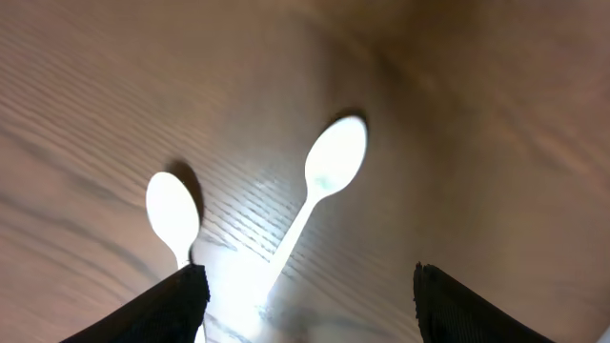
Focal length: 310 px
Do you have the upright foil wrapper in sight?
no
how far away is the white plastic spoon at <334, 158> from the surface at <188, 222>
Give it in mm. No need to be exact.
about 124 millimeters
